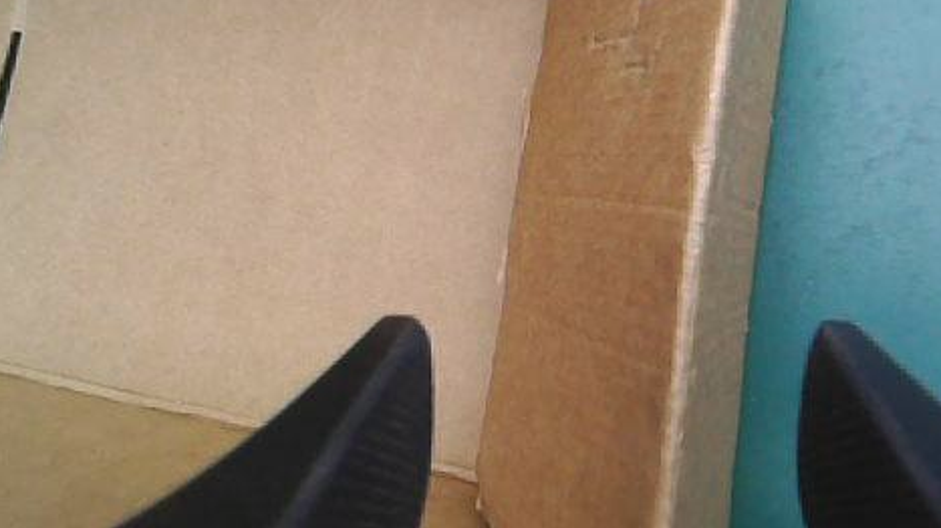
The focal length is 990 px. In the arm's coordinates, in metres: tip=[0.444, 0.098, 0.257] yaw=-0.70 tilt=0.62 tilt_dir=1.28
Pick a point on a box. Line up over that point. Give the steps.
Box: pixel (357, 25)
Spot straight below the gripper: (766, 361)
Error right in the picture ≈ -0.135 m
Error up in the picture ≈ 0.107 m
Picture right, in the arm's axes = (cos(yaw), sin(yaw)) = (cos(-0.70), sin(-0.70)) = (0.765, -0.644)
Picture up, in the arm's axes = (-sin(yaw), cos(yaw)) = (0.644, 0.765)
Move = error right · picture right + error up · picture up = -0.135 · (0.765, -0.644) + 0.107 · (0.644, 0.765) = (-0.034, 0.169) m
Goal = tip + move = (0.444, 0.098) + (-0.034, 0.169) = (0.410, 0.267) m
Length of the move = √((-0.034)² + 0.169²) = 0.172 m
Lined up before moving (within 0.02 m)? 0.172 ≥ 0.02, so no
